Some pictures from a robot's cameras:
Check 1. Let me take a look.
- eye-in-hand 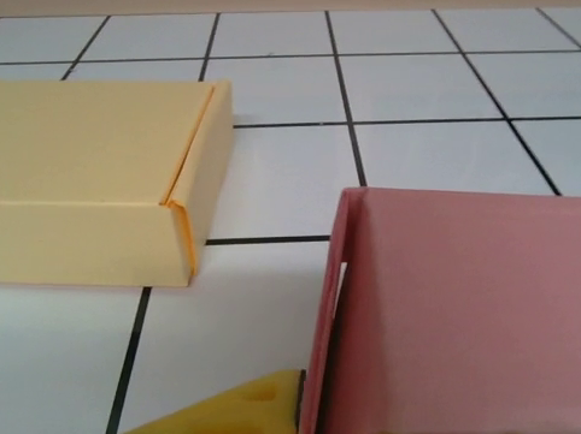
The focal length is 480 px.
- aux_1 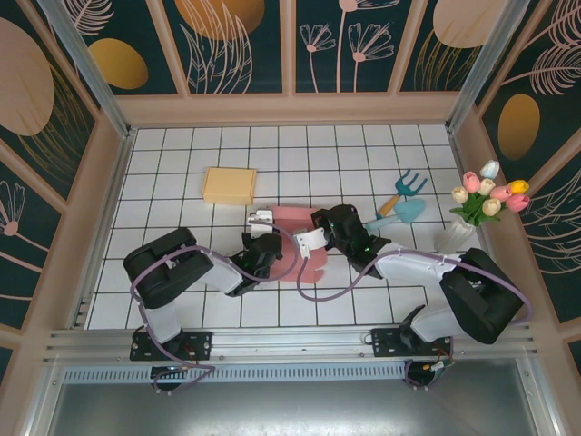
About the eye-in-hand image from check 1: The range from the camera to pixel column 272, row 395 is 8.0cm.
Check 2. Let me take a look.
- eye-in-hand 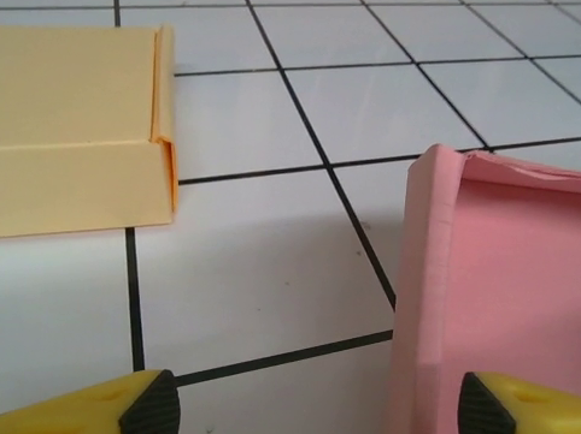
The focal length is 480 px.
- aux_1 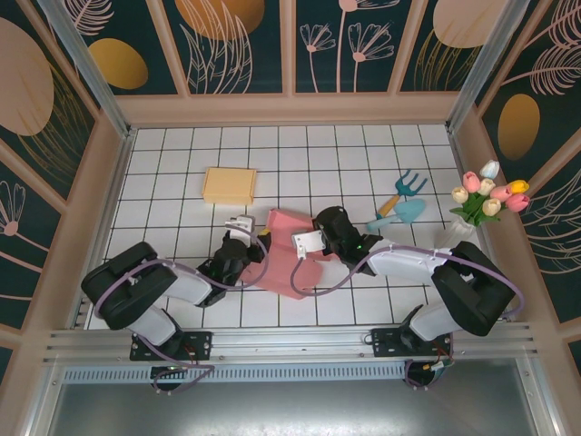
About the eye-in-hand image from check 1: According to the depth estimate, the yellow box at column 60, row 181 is 18.9cm from the camera.
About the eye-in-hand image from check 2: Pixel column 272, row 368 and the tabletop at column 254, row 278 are 4.0cm apart.
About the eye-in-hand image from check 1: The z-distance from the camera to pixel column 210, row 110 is 22.8cm.
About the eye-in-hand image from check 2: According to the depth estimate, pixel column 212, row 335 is 17.6cm from the camera.
